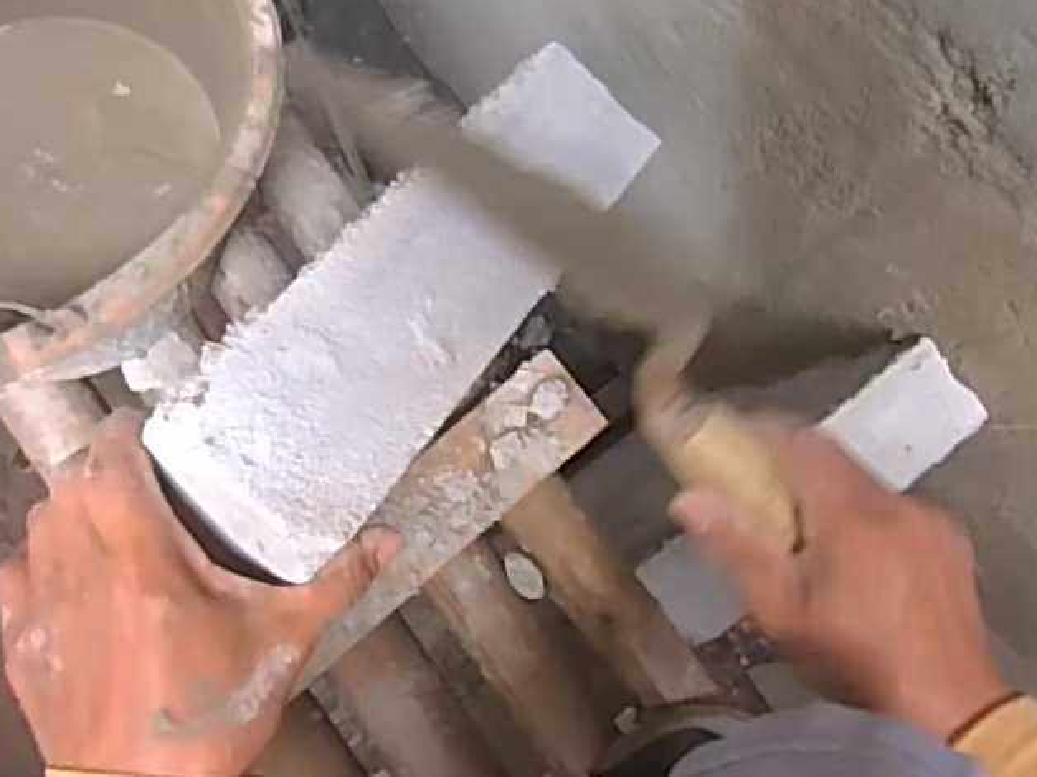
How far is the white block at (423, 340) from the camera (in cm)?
41.9
